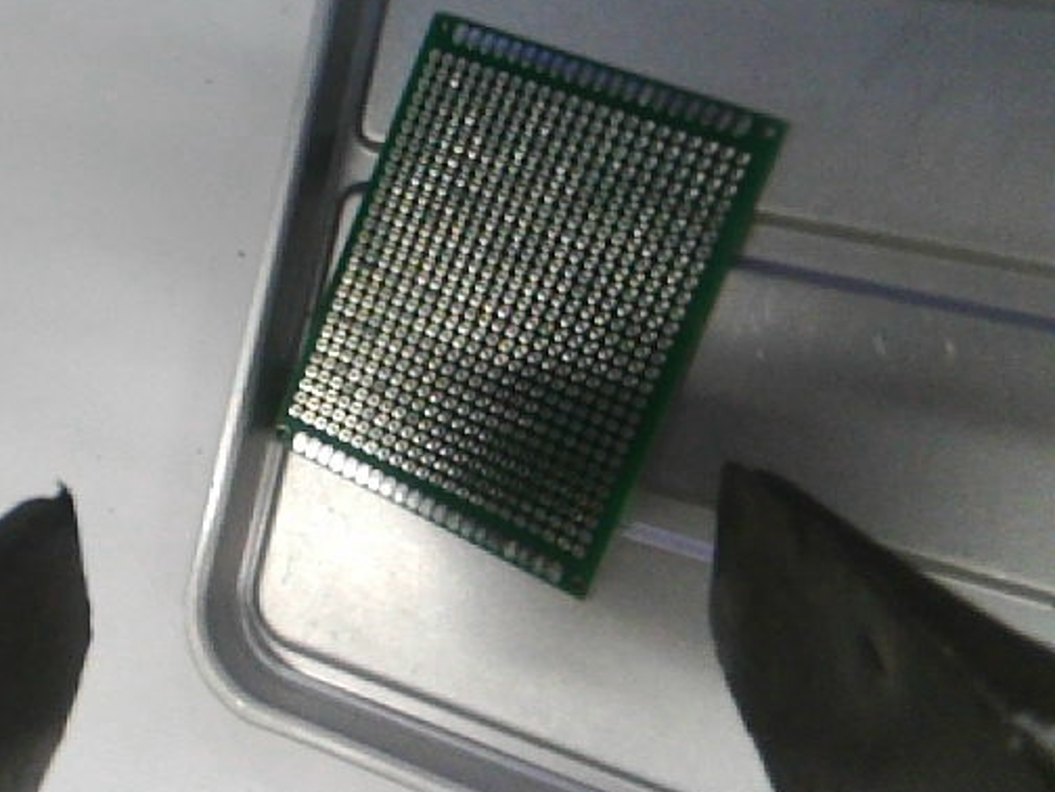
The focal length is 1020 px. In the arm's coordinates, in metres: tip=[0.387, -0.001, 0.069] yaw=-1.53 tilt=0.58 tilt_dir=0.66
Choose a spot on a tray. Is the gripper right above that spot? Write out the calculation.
Tray: pixel (876, 365)
Spot straight below the gripper: (503, 510)
Error right in the picture ≈ 0.054 m
Error up in the picture ≈ 0.021 m
Picture right, in the arm's axes = (cos(yaw), sin(yaw)) = (cos(-1.53), sin(-1.53)) = (0.041, -0.999)
Picture up, in the arm's axes = (-sin(yaw), cos(yaw)) = (0.999, 0.041)
Move = error right * picture right + error up * picture up = 0.054 * (0.041, -0.999) + 0.021 * (0.999, 0.041) = (0.023, -0.053) m
New position = tip + move = (0.387, -0.001) + (0.023, -0.053) = (0.410, -0.054) m
Distance to move = sqrt(0.023^2 + (-0.053)^2) = 0.058 m
Lined up (within 0.02 m)? 0.058 >= 0.02, so no
